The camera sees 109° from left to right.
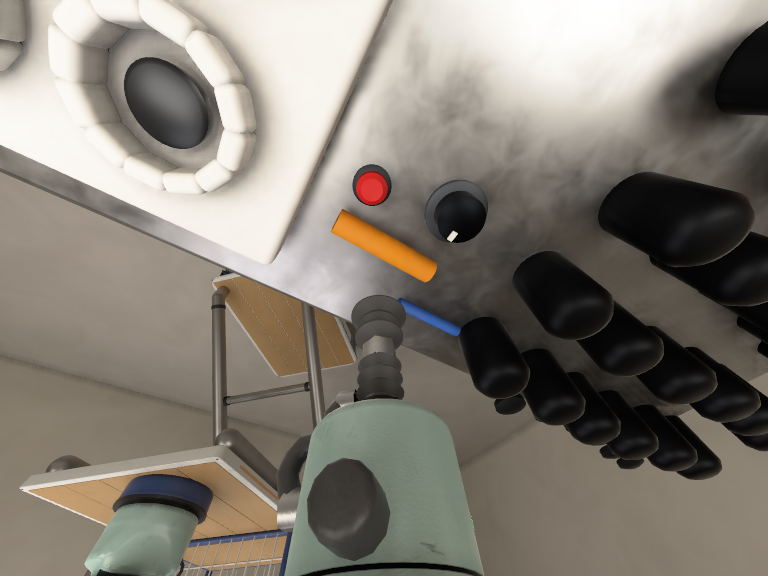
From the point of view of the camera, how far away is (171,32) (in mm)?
212

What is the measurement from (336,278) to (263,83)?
26.2 cm

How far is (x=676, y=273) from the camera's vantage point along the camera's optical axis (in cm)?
40.2

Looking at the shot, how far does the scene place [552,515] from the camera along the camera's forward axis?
186.5 centimetres

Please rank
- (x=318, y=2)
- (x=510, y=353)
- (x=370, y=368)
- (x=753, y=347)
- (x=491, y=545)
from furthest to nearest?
(x=491, y=545), (x=753, y=347), (x=510, y=353), (x=318, y=2), (x=370, y=368)

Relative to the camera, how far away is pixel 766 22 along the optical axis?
285mm

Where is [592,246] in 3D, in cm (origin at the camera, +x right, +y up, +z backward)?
(32.7, 6.5, -42.7)

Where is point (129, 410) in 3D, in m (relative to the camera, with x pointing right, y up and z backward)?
(-1.701, -0.819, -1.820)

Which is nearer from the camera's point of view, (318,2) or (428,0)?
(318,2)

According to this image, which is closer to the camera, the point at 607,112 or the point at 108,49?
the point at 108,49

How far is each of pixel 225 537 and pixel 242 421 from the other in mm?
1569

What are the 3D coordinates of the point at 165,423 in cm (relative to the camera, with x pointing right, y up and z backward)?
(-150.2, -93.1, -187.2)

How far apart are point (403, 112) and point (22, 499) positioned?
2440 mm

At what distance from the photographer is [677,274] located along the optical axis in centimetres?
40.1

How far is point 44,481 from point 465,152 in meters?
1.03

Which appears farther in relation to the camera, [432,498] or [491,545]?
[491,545]

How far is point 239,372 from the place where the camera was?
1.83m

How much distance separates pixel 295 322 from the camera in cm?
141.9

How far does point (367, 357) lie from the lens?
96 millimetres

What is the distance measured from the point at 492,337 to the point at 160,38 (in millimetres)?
532

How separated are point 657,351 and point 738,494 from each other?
1.78 metres

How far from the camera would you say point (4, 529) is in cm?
126.9

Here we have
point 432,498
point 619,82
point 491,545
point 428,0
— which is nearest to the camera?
point 432,498
